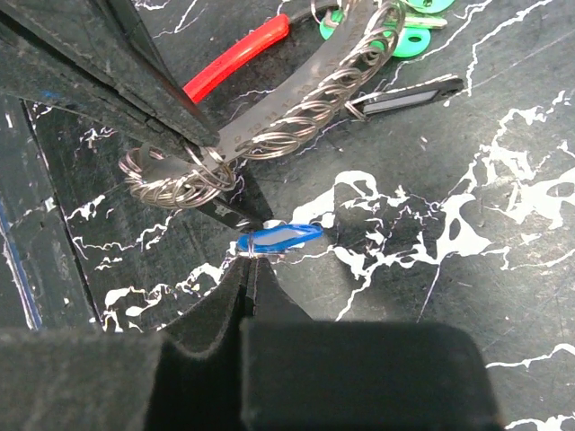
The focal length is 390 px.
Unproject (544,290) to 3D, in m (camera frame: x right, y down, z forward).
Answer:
(0.108, 0.032, 0.167)

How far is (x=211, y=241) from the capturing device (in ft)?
0.76

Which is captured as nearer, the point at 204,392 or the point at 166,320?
the point at 204,392

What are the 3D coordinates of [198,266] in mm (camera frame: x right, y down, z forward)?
(-55, 31, 235)

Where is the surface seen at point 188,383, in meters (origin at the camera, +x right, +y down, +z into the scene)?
(-0.011, 0.019, 0.044)

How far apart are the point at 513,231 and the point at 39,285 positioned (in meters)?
0.33

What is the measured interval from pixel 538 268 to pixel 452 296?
3.6cm

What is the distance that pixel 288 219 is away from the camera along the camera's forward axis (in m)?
0.21

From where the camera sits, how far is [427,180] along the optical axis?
0.18 meters

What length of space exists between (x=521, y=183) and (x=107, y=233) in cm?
24.4

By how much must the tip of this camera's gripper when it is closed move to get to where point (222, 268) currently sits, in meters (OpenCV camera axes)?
(-0.024, 0.012, 0.080)

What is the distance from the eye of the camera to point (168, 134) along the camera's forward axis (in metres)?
0.12

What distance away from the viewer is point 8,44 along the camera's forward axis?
82 millimetres

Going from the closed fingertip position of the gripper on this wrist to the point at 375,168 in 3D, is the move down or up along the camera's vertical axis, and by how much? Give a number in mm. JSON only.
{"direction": "up", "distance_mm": 42}

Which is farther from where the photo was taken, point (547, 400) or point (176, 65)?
point (176, 65)

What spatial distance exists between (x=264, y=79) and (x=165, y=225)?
0.11 meters

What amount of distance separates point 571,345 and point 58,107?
0.675ft

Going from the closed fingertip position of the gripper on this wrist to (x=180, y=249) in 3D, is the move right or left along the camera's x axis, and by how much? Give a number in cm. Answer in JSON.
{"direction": "left", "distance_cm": 5.3}

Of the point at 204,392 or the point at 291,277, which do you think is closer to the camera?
the point at 204,392

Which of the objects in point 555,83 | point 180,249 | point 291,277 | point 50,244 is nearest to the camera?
point 555,83

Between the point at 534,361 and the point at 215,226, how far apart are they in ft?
0.56

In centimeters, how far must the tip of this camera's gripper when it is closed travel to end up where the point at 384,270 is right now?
7.6

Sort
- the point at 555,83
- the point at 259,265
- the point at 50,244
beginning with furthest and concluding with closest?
the point at 50,244
the point at 555,83
the point at 259,265

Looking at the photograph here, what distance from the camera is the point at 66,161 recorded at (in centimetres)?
27.3

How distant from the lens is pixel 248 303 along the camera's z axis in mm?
95

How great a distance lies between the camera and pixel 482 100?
17.0 cm

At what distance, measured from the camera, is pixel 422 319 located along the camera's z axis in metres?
0.19
